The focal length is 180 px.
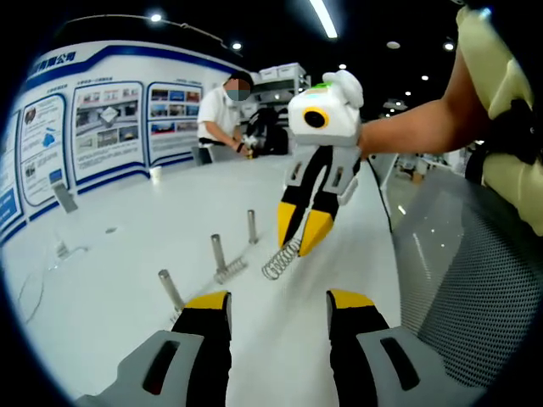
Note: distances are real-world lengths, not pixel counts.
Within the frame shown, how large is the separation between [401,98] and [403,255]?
5.396m

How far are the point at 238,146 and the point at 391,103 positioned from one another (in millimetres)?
4697

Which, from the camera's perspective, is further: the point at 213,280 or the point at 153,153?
the point at 153,153

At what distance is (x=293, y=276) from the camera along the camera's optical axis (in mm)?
225

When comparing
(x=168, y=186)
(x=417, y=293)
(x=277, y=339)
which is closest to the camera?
(x=277, y=339)

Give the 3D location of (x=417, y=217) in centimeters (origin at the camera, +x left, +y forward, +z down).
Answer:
(-27.0, 26.7, 1.8)

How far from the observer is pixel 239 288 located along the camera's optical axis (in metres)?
0.205

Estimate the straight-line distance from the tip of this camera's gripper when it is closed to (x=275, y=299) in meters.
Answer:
0.087

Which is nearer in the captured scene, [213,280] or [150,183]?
[213,280]

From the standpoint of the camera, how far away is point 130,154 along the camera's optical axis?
1526 millimetres

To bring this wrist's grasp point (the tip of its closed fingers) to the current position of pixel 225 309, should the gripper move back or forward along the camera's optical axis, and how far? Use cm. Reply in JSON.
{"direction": "back", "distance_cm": 3.3}

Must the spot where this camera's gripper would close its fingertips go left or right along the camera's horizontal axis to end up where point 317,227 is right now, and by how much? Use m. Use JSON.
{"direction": "right", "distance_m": 0.036}

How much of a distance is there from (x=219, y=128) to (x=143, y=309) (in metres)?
1.420

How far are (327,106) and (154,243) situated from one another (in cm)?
35.7

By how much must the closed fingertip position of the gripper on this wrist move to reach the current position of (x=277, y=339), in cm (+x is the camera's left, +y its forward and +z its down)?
(0.2, 2.4, 6.8)

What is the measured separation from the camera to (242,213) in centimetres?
42.1

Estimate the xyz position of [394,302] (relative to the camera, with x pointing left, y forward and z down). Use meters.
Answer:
(-0.144, 0.162, 0.115)

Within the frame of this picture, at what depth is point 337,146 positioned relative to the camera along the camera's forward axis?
187 millimetres

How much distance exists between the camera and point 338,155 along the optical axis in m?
0.184

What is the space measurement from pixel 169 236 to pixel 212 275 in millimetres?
163

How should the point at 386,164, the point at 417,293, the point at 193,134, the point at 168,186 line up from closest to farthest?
1. the point at 417,293
2. the point at 168,186
3. the point at 386,164
4. the point at 193,134

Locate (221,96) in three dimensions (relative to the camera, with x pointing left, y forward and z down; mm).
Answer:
(464, 1282, -965)

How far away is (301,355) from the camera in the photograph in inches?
4.77

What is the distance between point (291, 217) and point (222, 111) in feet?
4.919

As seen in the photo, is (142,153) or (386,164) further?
(142,153)

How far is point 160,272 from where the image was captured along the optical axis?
0.143 metres

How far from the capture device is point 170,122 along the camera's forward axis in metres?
1.911
